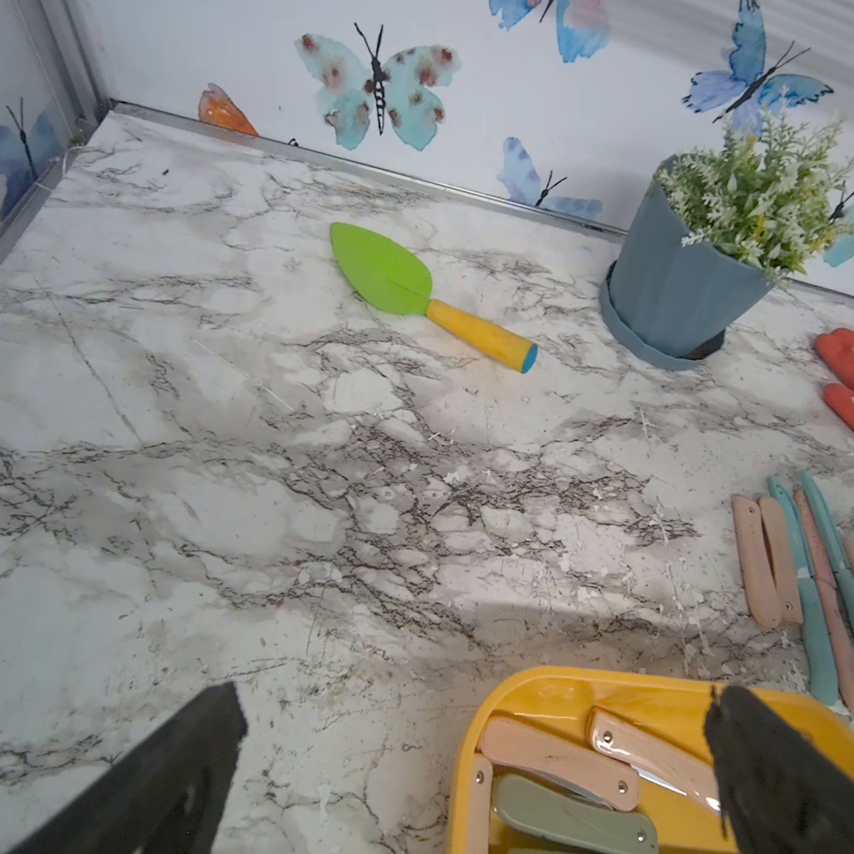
Operator: What's the camera depth reading for the box near (663, 685)? Use a full sentence.
Robot: The box near (663, 685) sits 26.0 cm from the camera.
Operator: sideways move needed to align with the box near (663, 685)? Use a full sentence.
Robot: The horizontal offset in the image from the tool tip to the box near (663, 685) is 10.7 cm to the right.
